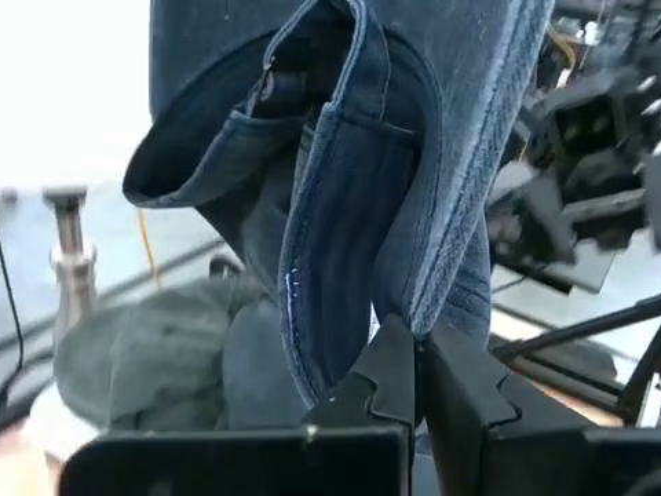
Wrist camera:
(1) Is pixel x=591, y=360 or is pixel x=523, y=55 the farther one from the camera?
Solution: Pixel x=591, y=360
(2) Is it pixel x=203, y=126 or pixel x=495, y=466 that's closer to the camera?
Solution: Pixel x=495, y=466
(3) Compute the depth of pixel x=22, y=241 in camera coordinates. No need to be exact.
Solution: 242 cm
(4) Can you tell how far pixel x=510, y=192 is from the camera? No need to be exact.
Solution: 32 cm
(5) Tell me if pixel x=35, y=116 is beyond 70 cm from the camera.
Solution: No
